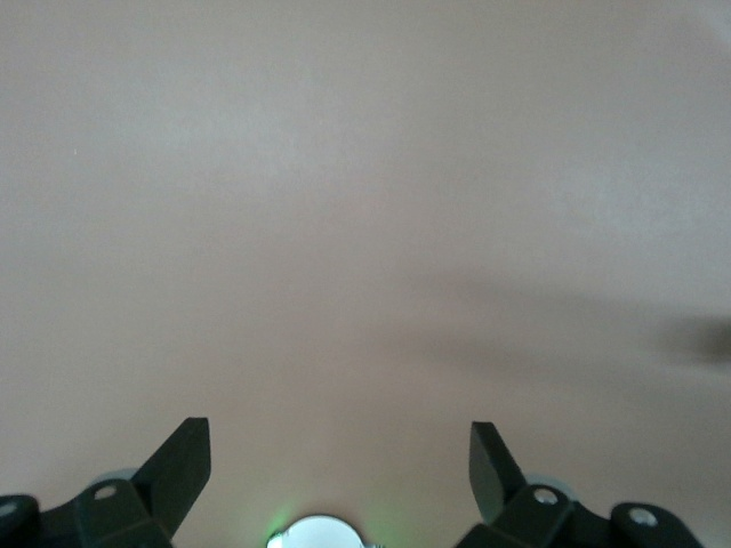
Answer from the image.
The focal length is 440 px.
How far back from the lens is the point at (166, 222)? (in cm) 66.7 centimeters
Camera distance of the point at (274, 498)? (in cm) 75.4 centimeters
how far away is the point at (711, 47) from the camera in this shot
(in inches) 24.2 inches
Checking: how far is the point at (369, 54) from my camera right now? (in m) 0.620 meters
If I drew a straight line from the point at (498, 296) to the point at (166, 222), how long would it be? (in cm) 52.0 centimeters
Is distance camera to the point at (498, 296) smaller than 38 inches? yes
